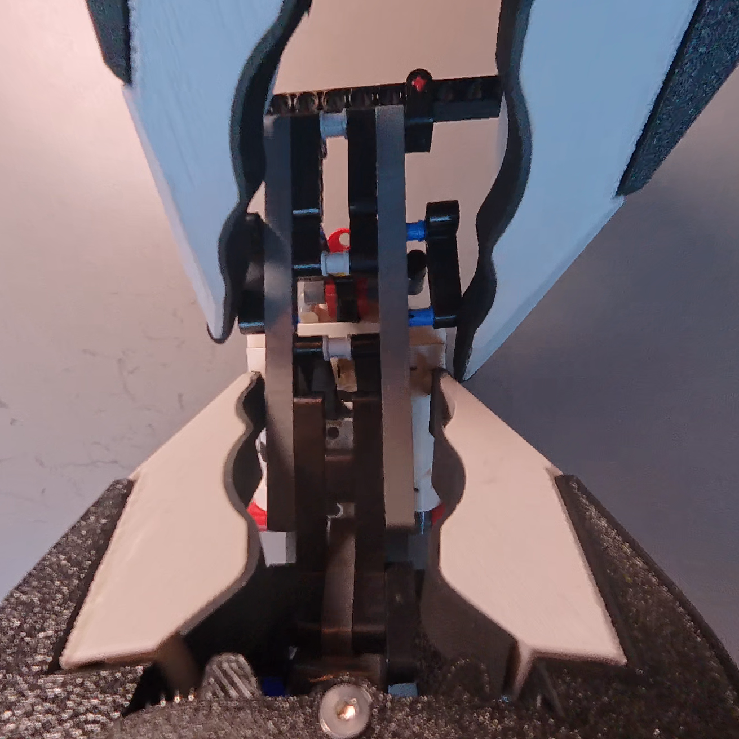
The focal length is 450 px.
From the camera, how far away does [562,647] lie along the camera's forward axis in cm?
5.9

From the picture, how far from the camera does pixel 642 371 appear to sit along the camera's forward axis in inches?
7.58

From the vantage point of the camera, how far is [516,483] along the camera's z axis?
0.295 ft

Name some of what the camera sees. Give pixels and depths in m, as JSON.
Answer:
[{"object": "build", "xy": [335, 352], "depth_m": 0.127}, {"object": "black holed crossbeam", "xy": [344, 101], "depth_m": 0.138}]

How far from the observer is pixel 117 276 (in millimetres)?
202

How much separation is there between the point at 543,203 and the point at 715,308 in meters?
0.148

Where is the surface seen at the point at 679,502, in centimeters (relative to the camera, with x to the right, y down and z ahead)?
(12.8, 5.7, 18.5)

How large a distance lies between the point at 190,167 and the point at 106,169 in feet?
0.469

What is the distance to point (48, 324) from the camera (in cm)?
20.0

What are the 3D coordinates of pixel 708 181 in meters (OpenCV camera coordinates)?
(0.138, -0.074, 0.201)

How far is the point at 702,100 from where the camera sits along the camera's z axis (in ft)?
0.266

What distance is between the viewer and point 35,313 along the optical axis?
0.201 metres

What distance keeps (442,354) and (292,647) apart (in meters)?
0.095

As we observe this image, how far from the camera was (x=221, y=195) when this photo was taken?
0.100 metres
